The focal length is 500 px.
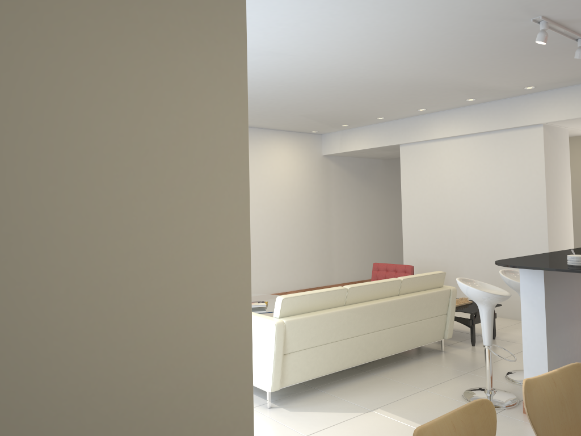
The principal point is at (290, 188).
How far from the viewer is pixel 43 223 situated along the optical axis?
1625 mm

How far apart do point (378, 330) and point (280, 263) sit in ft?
15.5

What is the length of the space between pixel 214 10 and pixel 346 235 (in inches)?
350

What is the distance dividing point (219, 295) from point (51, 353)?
64cm

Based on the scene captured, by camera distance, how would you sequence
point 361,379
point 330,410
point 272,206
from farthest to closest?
point 272,206
point 361,379
point 330,410

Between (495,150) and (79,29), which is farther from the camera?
(495,150)

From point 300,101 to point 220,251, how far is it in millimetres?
5394

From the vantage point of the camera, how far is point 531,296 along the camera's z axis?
3949 mm

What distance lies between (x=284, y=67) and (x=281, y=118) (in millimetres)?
2991

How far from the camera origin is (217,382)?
2.00 meters

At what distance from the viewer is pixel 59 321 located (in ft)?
5.39

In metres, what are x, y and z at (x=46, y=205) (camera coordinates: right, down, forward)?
(-0.79, 0.05, 1.63)

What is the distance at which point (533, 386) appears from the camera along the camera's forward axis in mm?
2197

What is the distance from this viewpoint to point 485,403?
1944 mm

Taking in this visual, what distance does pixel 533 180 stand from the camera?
7.04 m

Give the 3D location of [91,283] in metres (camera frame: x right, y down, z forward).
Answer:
(-0.68, 0.32, 1.71)

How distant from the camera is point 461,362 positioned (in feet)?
17.4

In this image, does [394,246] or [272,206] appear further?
[394,246]

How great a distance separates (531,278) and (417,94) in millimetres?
3557

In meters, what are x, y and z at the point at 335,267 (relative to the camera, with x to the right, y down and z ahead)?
(0.94, 1.63, 10.42)

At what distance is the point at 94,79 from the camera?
1750mm

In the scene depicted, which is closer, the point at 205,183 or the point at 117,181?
the point at 117,181

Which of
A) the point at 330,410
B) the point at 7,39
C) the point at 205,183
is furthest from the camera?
the point at 330,410
